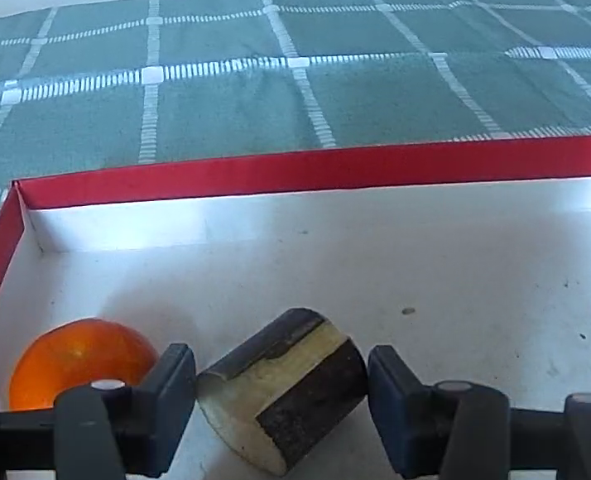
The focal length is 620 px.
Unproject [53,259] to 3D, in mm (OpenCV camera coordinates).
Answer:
(-94, 8, 228)

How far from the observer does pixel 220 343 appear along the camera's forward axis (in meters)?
0.198

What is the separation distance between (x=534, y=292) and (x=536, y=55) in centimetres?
24.2

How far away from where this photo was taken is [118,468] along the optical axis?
0.076 meters

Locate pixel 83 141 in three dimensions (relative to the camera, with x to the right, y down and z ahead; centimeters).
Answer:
(-11.0, -5.1, 30.4)

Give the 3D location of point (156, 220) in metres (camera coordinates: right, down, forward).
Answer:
(-0.052, -0.007, 0.229)

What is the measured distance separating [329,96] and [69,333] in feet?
0.731

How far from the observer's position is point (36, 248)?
224 millimetres

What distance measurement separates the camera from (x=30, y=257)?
0.217 m

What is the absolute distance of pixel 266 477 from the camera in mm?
161

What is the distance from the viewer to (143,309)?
20.9 cm

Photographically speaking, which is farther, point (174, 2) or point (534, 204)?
point (174, 2)

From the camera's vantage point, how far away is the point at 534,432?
0.099m

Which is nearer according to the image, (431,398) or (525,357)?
(431,398)

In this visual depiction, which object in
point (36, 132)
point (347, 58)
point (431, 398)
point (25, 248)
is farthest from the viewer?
point (347, 58)

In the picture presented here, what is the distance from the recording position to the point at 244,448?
15.0 centimetres

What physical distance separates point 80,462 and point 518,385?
147 millimetres

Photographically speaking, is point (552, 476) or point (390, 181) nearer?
point (552, 476)

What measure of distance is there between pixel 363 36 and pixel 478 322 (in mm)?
264

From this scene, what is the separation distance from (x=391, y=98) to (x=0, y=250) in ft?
0.743

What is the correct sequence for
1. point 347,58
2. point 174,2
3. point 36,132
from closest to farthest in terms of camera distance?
1. point 36,132
2. point 347,58
3. point 174,2

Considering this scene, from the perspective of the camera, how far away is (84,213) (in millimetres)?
225

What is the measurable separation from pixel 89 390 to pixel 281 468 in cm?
6.5
